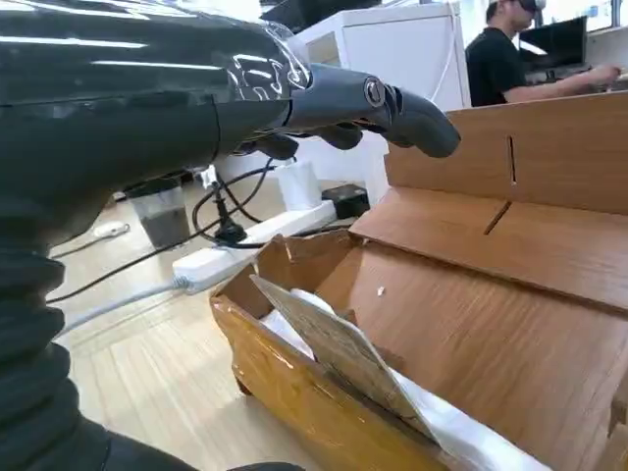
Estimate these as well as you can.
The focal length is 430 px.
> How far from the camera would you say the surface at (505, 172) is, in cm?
~22.8 cm
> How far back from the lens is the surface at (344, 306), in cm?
~24.4 cm
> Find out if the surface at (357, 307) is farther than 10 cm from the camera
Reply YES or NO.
YES
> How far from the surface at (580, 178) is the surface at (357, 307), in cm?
~13.2 cm
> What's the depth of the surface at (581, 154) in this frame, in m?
~0.193 m
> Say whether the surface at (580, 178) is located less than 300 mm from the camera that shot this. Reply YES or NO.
YES
